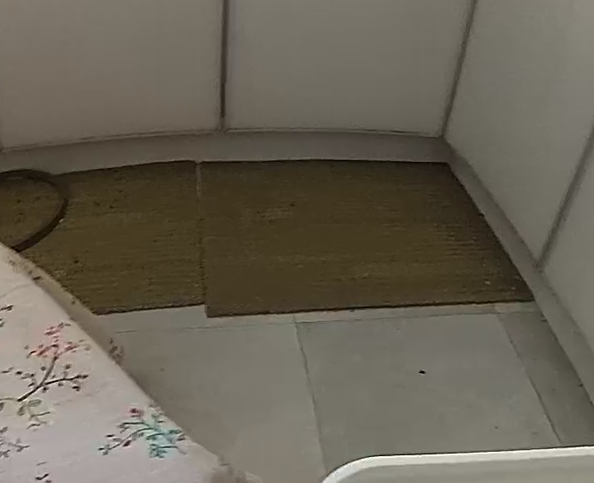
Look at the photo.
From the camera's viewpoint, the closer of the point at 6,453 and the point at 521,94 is the point at 6,453.
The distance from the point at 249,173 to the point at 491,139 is 42.2 cm.
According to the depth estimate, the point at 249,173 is 98.7 cm from the camera.
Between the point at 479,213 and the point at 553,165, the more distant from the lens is the point at 479,213.
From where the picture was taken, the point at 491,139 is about 83.2 cm away.
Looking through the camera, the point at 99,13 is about 77.0 cm away.
